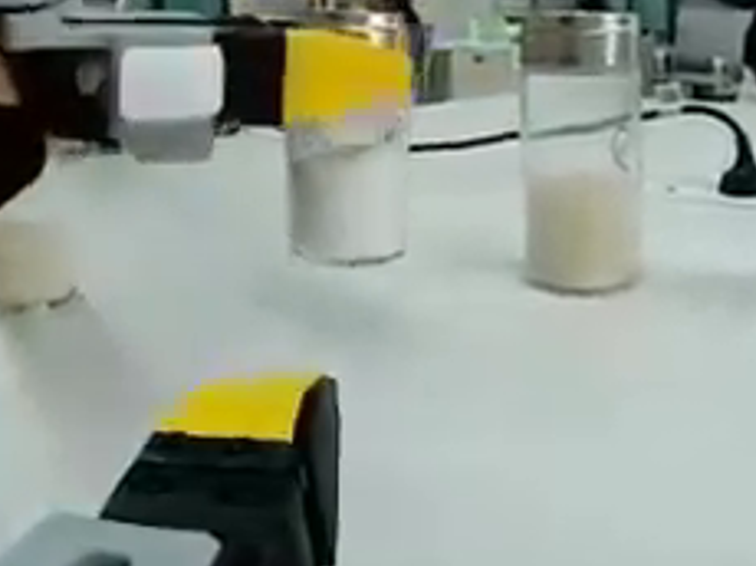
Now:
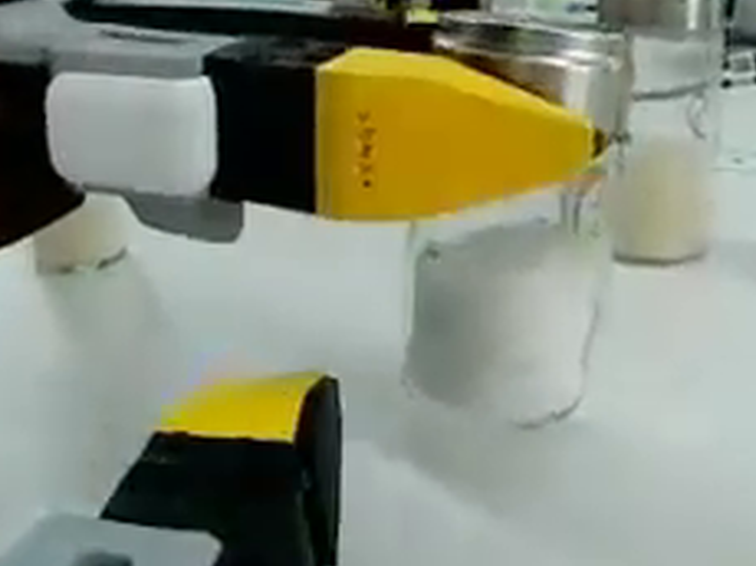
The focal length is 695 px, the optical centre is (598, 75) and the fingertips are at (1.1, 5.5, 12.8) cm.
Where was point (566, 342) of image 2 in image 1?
[510, 370]
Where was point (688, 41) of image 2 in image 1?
[608, 76]
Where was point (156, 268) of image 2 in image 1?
[108, 306]
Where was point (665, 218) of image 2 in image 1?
[594, 249]
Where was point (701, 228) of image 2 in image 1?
[629, 257]
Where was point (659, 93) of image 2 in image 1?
[582, 127]
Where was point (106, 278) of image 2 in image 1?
[59, 317]
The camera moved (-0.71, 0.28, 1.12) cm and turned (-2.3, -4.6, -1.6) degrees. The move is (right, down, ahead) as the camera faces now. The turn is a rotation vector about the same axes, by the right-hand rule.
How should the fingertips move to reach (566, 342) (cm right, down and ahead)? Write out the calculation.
Match in image 1: (510, 370)
Lens distortion: too large to triangulate
Depth by eye ≈ 14.3 cm
Right of the camera ≈ -0.7 cm
Down from the camera ≈ 5.8 cm
From the fingertips = (right, down, depth) - fingertips = (-0.7, 5.8, 14.3) - (1.1, 5.5, 12.8) = (-1.8, 0.3, 1.5) cm
Between the fingers? no
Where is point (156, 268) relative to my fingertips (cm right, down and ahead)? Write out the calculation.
Match in image 1: (108, 306)
Lens distortion: too large to triangulate
Depth by eye ≈ 24.3 cm
Right of the camera ≈ -18.8 cm
Down from the camera ≈ 8.2 cm
From the fingertips = (right, down, depth) - fingertips = (-18.8, 8.2, 24.3) - (1.1, 5.5, 12.8) = (-19.9, 2.7, 11.5) cm
Between the fingers? no
